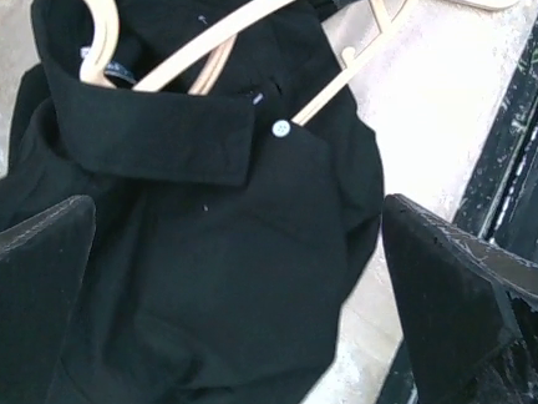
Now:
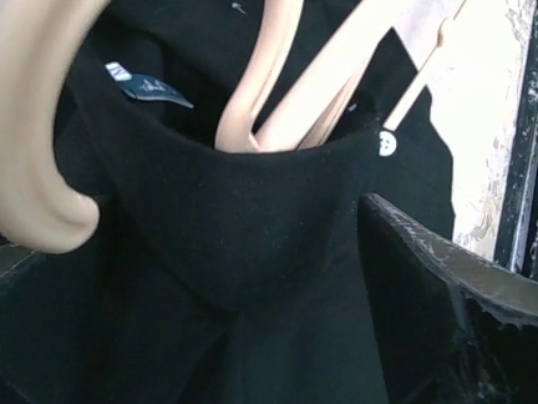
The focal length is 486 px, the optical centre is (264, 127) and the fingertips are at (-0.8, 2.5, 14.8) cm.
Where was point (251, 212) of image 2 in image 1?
[99, 113]
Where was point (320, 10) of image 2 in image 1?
[268, 26]
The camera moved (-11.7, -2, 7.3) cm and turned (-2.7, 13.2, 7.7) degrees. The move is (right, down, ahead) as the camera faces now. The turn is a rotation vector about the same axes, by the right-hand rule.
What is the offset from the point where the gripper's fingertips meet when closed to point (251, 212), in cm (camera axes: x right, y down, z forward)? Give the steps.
Match in image 1: (99, 113)
Lens distortion: small
Without the rotation = (99, 113) rotated by (2.7, -13.2, -7.7) degrees = (-41, 120)
Disparity in x = -41 - 251 = -292 px
Pixels from centre = -41 - 264 = -305 px
Depth = (focal length * move right - pixels from centre * move ahead) / disparity = (486 * (-11.7) - (-305) * 7.3) / (-292) = (-5686.2 - (-2226.5)) / (-292) = -3459.7 / (-292) = 11.8 cm
Right of the camera = (x - centre x) * depth / focal length = (251 - 264) * 11.8 / 486 = -0.3 cm
Down from the camera = (y - centre y) * depth / focal length = (212 - 127) * 11.8 / 486 = 2.1 cm
Offset = (right, down, depth) - fingertips = (-0.3, 2.1, 11.8) - (-0.8, 2.5, 14.8) = (0.5, -0.4, -3.0) cm
Is that point where the fingertips would close? no
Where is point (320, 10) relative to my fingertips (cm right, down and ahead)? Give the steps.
Match in image 1: (268, 26)
Lens distortion: small
Without the rotation = (268, 26) rotated by (2.7, -13.2, -7.7) degrees = (138, 7)
Disparity in x = 138 - 320 = -182 px
Pixels from centre = 138 - 264 = -126 px
Depth = (focal length * move right - pixels from centre * move ahead) / disparity = (486 * (-11.7) - (-126) * 7.3) / (-182) = (-5686.2 - (-919.8)) / (-182) = -4766.4 / (-182) = 26.2 cm
Right of the camera = (x - centre x) * depth / focal length = (320 - 264) * 26.2 / 486 = 3.0 cm
Down from the camera = (y - centre y) * depth / focal length = (10 - 127) * 26.2 / 486 = -6.3 cm
Offset = (right, down, depth) - fingertips = (3.0, -6.3, 26.2) - (-0.8, 2.5, 14.8) = (3.8, -8.8, 11.4) cm
Is that point where the fingertips would close? no
